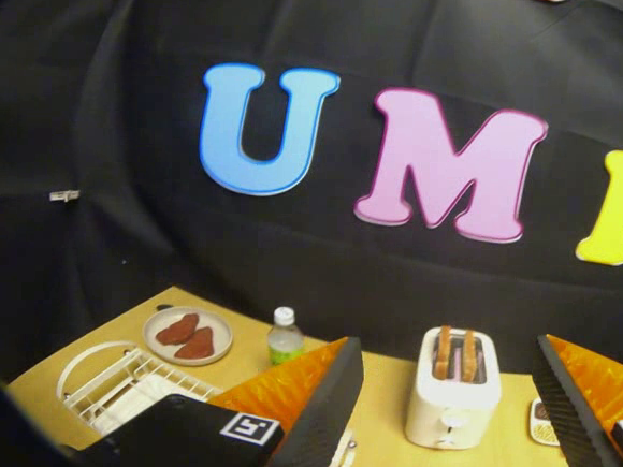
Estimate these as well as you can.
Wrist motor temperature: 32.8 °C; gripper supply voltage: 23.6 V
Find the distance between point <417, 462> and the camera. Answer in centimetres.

Approx. 40.1 centimeters.

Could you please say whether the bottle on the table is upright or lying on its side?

The bottle is standing upright.

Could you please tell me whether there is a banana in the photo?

No, there is no banana in view.

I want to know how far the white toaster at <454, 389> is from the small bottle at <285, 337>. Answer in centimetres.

Approx. 25.1 centimeters.

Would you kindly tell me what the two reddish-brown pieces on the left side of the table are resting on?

They are resting on a round, light-coloured plate.

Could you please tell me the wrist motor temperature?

32.8 °C

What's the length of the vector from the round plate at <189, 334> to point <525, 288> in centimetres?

Approx. 71.7 centimeters.

